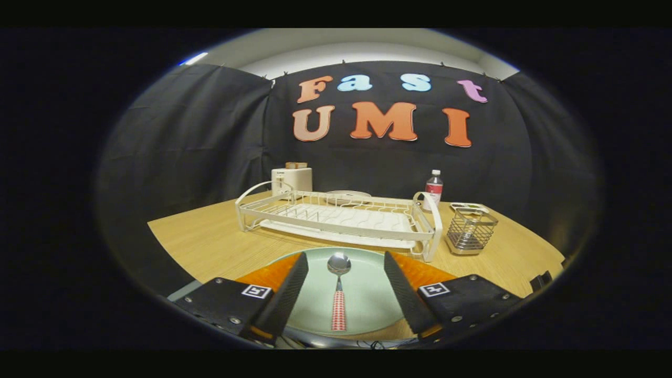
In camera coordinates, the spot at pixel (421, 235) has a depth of 26.5 centimeters.
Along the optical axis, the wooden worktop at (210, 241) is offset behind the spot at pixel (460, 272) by 7.3 centimeters.
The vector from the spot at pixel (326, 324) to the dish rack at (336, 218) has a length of 37.7 centimeters.
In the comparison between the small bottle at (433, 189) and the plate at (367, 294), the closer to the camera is the plate.
